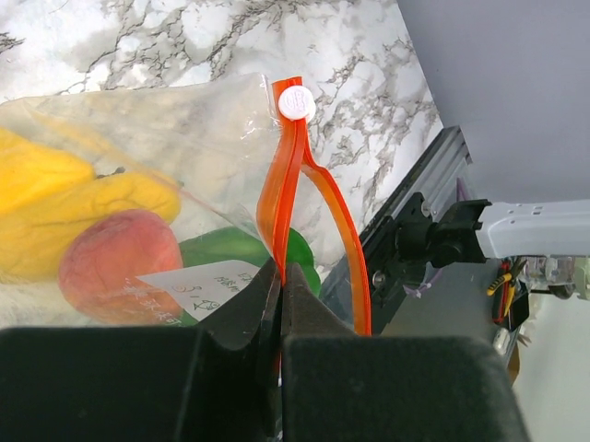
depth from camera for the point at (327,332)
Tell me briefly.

From the viewpoint of this photo, the point at (327,332) is 3in away.

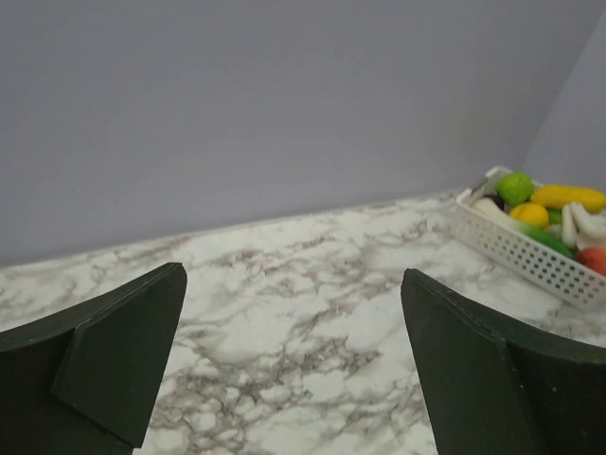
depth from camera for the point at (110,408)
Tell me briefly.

From the viewpoint of this photo, the point at (110,408) is 4in away.

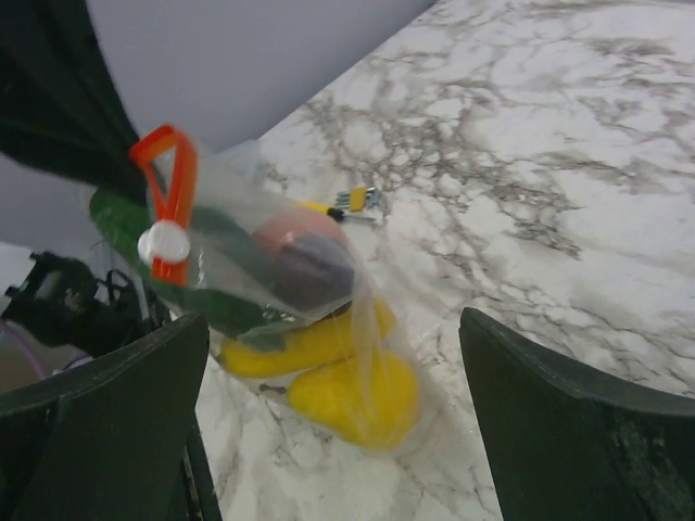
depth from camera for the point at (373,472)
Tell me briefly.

From the viewpoint of this photo, the point at (373,472) is 13in away.

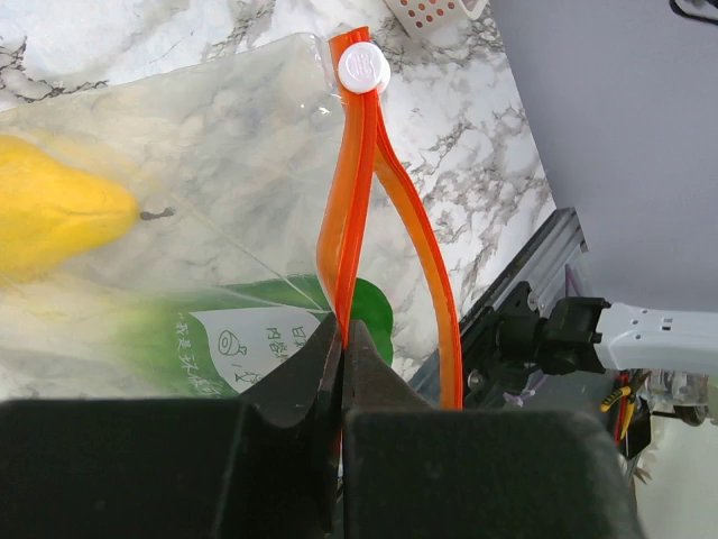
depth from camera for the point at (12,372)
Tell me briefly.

From the viewpoint of this photo, the point at (12,372) is 11in away.

